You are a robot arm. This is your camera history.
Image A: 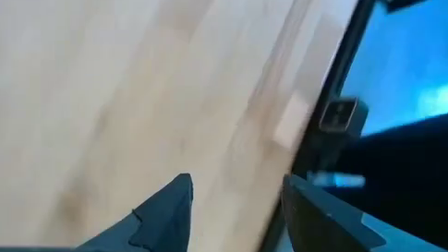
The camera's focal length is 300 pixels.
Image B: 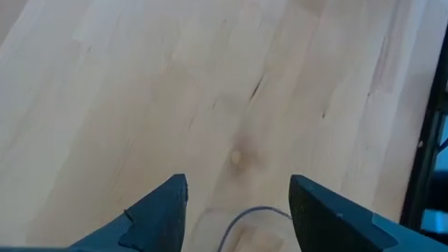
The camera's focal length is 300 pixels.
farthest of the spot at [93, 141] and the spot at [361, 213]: spot at [93, 141]
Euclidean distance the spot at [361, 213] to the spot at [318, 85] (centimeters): 31.1
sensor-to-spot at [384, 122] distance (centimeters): 39.6
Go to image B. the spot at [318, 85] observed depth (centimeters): 36.8
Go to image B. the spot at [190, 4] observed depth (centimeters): 32.7
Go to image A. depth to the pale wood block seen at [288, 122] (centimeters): 40.1
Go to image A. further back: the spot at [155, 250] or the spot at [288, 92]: spot at [288, 92]
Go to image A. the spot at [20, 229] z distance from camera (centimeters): 25.2
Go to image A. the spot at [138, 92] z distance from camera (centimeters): 30.7
